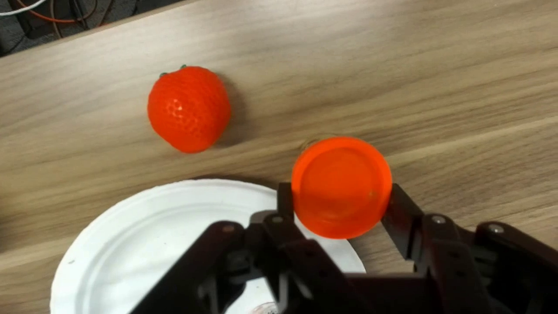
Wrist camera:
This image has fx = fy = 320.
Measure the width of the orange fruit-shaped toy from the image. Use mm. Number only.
43
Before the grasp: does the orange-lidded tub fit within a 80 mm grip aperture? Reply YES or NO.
YES
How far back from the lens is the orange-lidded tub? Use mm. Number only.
159
